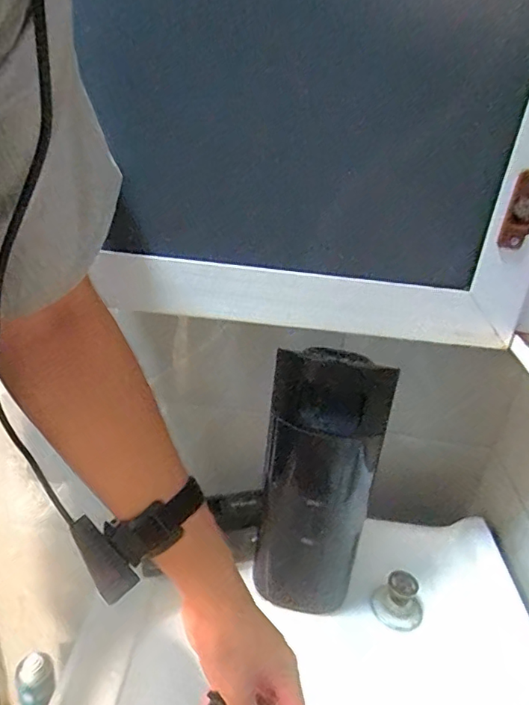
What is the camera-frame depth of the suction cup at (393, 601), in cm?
59.6
